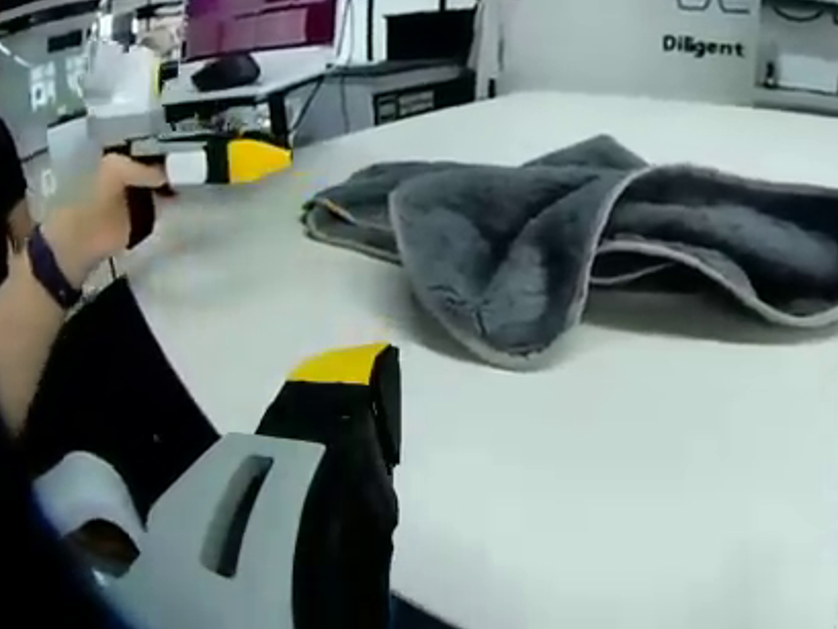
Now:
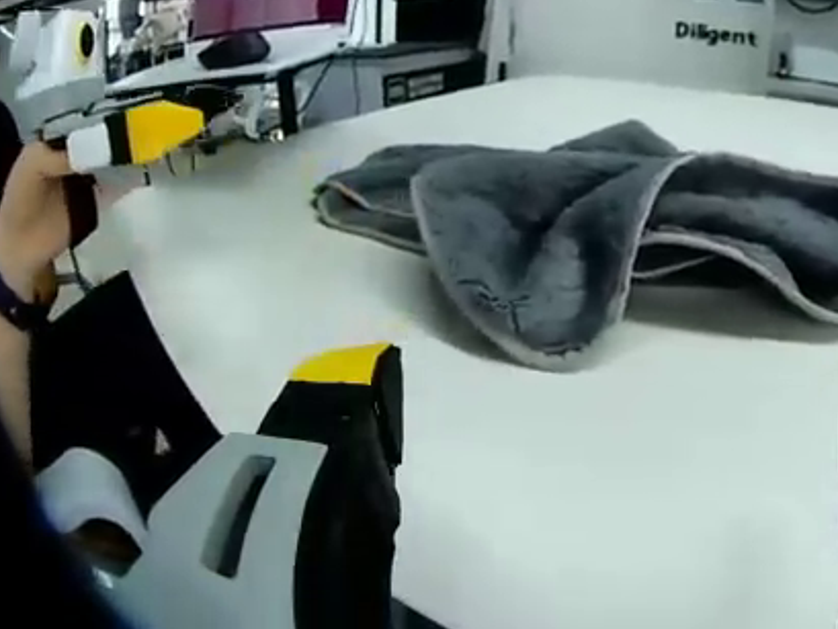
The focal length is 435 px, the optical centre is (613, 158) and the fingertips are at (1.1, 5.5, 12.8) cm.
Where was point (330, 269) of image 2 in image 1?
[317, 279]
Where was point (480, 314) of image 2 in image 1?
[449, 318]
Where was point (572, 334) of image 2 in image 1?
[534, 337]
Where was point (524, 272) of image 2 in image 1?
[490, 279]
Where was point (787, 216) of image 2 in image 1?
[742, 222]
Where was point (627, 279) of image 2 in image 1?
[585, 285]
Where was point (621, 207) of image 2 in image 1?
[580, 218]
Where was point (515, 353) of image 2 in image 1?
[481, 354]
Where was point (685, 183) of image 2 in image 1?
[645, 193]
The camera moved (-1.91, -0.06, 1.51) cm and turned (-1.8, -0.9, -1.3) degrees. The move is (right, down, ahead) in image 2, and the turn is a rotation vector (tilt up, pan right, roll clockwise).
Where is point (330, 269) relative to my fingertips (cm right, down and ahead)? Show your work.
Match in image 1: (317, 279)
Lens distortion: too large to triangulate
Estimated depth ≈ 23.3 cm
Right of the camera ≈ -18.5 cm
Down from the camera ≈ 7.2 cm
Offset = (right, down, depth) - fingertips = (-18.5, 7.2, 23.3) - (1.1, 5.5, 12.8) = (-19.6, 1.7, 10.5) cm
Is that point where the fingertips would close? no
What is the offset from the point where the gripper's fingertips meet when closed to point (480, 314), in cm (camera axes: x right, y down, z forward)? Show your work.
Match in image 1: (449, 318)
Lens distortion: too large to triangulate
Estimated depth ≈ 18.3 cm
Right of the camera ≈ -6.1 cm
Down from the camera ≈ 7.1 cm
Offset = (right, down, depth) - fingertips = (-6.1, 7.1, 18.3) - (1.1, 5.5, 12.8) = (-7.2, 1.6, 5.5) cm
Is that point where the fingertips would close? no
